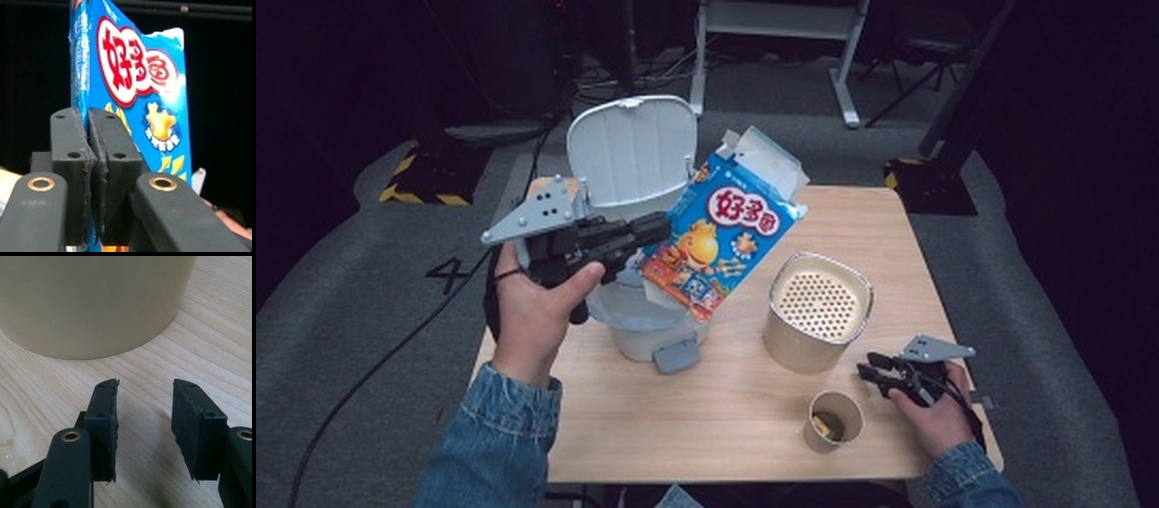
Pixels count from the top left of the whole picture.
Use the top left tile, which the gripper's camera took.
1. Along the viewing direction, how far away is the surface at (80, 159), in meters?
The surface at (80, 159) is at a depth of 0.084 m.
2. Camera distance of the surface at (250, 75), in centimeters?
The camera is separated from the surface at (250, 75) by 114.8 cm.
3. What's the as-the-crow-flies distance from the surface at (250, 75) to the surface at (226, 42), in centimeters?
In the real scene, the surface at (250, 75) and the surface at (226, 42) are separated by 13.4 cm, point to point.
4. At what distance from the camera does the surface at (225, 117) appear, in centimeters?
The surface at (225, 117) sits 119.6 cm from the camera.
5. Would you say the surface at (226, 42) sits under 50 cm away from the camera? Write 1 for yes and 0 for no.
0
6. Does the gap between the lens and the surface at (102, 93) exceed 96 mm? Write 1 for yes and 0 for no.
1
